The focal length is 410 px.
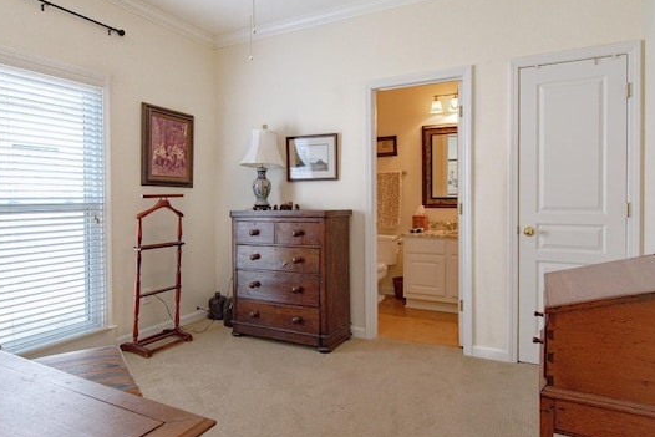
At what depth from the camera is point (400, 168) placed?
5.01 metres

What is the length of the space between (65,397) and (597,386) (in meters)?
1.39

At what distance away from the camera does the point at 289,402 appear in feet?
7.80

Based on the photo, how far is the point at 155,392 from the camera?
2.50 meters

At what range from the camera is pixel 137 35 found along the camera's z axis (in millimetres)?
3293

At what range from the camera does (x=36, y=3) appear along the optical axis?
2.61 m

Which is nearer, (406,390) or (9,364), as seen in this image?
(9,364)

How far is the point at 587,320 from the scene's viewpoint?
43.6 inches

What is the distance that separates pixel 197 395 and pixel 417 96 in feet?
12.8

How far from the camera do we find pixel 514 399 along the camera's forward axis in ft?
7.93

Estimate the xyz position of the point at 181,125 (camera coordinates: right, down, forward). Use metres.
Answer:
(-1.33, -0.85, 3.69)

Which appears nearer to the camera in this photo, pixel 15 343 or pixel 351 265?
pixel 15 343

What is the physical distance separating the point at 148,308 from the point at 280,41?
2628 millimetres

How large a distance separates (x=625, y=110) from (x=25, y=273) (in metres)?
3.91

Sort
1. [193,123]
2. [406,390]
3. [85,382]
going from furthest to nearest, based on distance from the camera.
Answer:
[193,123], [406,390], [85,382]

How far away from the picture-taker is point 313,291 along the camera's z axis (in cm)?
319

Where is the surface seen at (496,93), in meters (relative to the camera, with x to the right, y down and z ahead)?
(1.20, -0.89, 2.92)

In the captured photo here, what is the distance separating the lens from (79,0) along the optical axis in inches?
113

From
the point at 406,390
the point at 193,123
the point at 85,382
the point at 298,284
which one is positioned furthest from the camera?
the point at 193,123

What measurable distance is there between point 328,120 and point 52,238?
7.37 feet

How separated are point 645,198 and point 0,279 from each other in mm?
3931

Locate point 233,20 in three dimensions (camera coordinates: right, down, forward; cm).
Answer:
(-85, -179, 365)

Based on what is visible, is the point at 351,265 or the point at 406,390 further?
the point at 351,265
